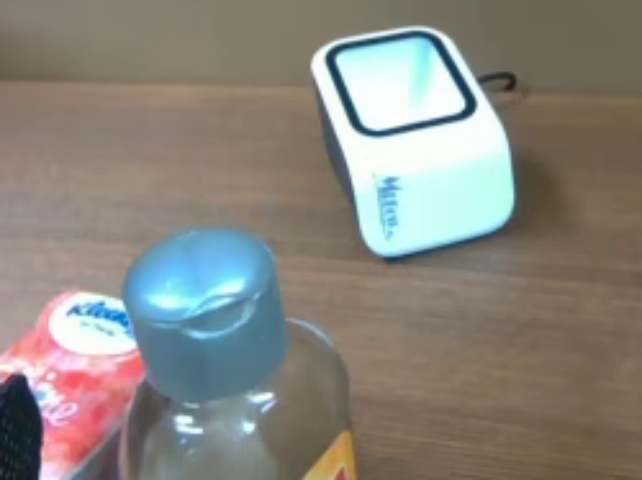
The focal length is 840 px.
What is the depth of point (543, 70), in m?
0.634
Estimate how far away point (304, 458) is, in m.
0.185
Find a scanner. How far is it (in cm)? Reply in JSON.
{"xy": [409, 142], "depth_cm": 44.5}
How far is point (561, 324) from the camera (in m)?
0.396
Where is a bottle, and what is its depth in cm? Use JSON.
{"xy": [232, 429], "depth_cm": 17.3}
